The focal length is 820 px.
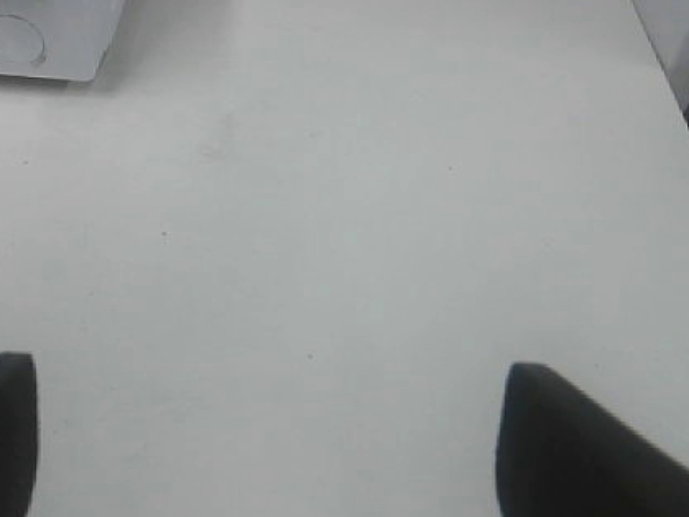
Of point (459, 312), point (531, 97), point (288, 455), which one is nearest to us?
point (288, 455)

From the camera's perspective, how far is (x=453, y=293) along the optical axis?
1.479ft

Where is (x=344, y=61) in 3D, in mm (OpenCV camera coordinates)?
(0, -137, 567)

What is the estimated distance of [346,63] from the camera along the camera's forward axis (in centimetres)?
56.6

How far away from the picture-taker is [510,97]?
561 millimetres

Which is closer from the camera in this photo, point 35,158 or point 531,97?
point 35,158

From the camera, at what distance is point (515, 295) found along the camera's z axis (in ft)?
1.496

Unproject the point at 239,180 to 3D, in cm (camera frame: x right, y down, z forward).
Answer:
(-6.3, -4.7, 48.6)

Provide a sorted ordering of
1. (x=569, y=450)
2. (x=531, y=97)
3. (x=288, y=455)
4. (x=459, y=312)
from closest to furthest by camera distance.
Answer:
(x=569, y=450) → (x=288, y=455) → (x=459, y=312) → (x=531, y=97)

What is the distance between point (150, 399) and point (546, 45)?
0.388m

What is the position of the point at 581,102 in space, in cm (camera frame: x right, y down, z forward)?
(15.9, -10.6, 56.6)

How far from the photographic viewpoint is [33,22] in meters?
0.469

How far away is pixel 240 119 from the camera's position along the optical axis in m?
0.519

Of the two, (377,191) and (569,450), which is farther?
(377,191)

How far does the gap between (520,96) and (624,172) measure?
8.6 centimetres

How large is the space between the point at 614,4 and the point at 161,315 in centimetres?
43.9

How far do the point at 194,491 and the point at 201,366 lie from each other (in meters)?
0.062

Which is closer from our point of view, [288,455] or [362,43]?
[288,455]

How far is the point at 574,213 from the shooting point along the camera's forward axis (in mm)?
500

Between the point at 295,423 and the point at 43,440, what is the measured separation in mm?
116

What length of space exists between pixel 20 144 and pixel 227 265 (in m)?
0.158

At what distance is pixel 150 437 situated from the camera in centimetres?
38.1

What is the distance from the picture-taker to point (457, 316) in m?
0.442
